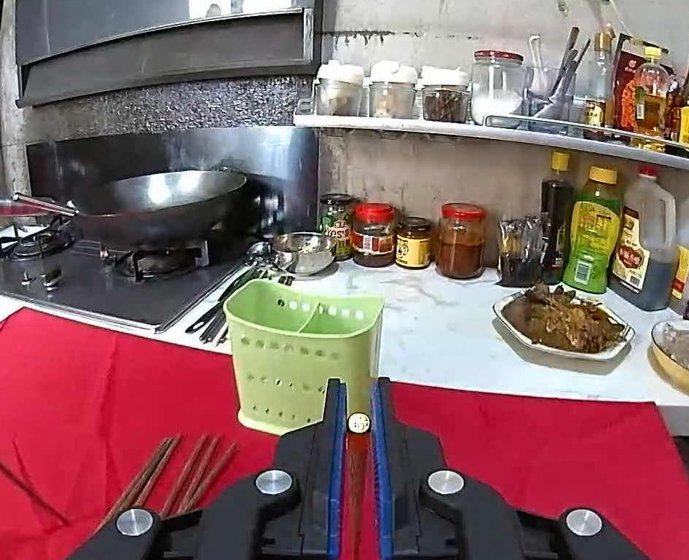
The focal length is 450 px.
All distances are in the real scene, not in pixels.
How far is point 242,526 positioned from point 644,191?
880 millimetres

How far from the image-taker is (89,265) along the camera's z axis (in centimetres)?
83.1

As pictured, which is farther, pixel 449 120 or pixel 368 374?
pixel 449 120

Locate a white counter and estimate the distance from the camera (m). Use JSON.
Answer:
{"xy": [453, 325], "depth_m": 0.669}

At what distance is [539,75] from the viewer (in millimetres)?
651

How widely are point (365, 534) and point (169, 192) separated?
819 millimetres

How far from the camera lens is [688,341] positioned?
20.25 inches

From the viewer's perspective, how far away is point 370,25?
767mm

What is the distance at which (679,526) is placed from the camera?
28.2cm

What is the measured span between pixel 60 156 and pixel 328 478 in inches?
51.87

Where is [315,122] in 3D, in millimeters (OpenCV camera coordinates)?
(-51, -268, 733)

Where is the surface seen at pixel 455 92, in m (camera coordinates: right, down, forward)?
(0.185, -0.317, 0.693)

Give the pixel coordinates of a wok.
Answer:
[162, 208]

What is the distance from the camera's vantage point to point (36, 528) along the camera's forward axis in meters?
0.285

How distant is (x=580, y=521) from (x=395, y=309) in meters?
0.661

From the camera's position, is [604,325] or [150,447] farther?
[604,325]

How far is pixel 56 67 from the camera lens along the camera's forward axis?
0.913 m

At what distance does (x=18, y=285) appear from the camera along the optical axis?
730 mm

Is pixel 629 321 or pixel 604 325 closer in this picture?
pixel 604 325
